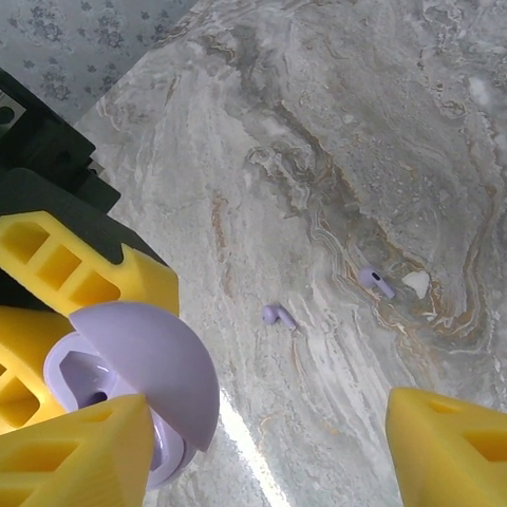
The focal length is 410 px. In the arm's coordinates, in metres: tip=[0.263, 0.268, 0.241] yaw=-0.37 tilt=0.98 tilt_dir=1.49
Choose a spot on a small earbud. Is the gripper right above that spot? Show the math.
Small earbud: pixel (271, 312)
Going straight down, the gripper lands at: (401, 443)
Offset right in the image: about -0.089 m
Offset up in the image: about 0.103 m
Image right, in the arm's axes = (cos(yaw), sin(yaw)) = (cos(-0.37), sin(-0.37)) = (0.932, -0.362)
Image up, in the arm's axes = (-sin(yaw), cos(yaw)) = (0.362, 0.932)
Move = offset right * image right + offset up * image up = -0.089 * (0.932, -0.362) + 0.103 * (0.362, 0.932) = (-0.046, 0.128) m
Target = tip + move = (0.263, 0.268) + (-0.046, 0.128) = (0.217, 0.396) m
Length of the move = sqrt((-0.046)^2 + 0.128^2) = 0.136 m
Lined up (within 0.02 m)? 0.136 >= 0.02, so no
